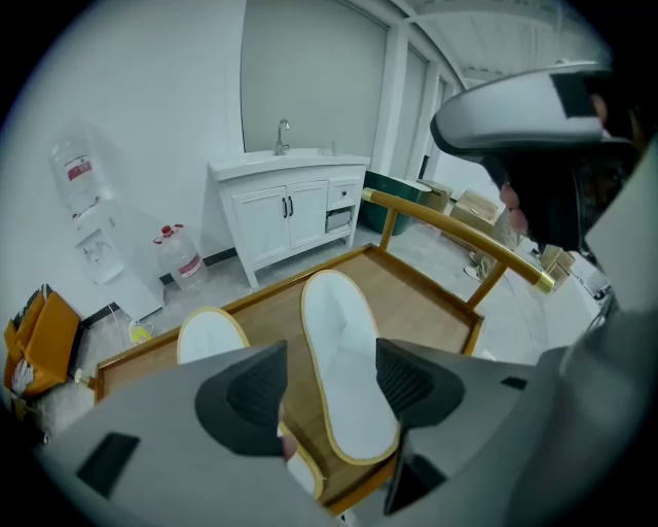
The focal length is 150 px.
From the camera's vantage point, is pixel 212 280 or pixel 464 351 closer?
pixel 464 351

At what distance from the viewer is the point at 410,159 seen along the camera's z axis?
2.19m

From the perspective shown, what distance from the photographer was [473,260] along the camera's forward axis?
61.99 inches

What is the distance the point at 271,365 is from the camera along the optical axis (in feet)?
0.24

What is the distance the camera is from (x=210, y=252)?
1.10m

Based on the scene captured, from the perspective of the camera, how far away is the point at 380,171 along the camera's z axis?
5.982 feet

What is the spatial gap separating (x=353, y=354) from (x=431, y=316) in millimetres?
152

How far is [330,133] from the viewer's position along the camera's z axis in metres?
1.24

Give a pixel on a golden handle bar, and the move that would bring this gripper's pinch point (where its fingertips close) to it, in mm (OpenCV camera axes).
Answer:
(452, 232), offset (198, -109, 106)

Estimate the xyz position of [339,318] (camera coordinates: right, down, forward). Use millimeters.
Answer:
(15, 76, 213)

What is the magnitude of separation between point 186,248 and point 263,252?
0.56 metres

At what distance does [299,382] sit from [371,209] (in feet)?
5.61

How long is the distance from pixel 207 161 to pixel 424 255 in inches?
81.80

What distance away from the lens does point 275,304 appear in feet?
0.78

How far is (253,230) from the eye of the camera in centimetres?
79.6

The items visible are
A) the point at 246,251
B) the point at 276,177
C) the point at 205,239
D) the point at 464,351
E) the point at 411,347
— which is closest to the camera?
the point at 411,347

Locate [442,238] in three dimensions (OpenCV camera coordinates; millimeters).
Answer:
(1586, -379, 1875)

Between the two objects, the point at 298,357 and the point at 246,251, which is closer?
the point at 298,357
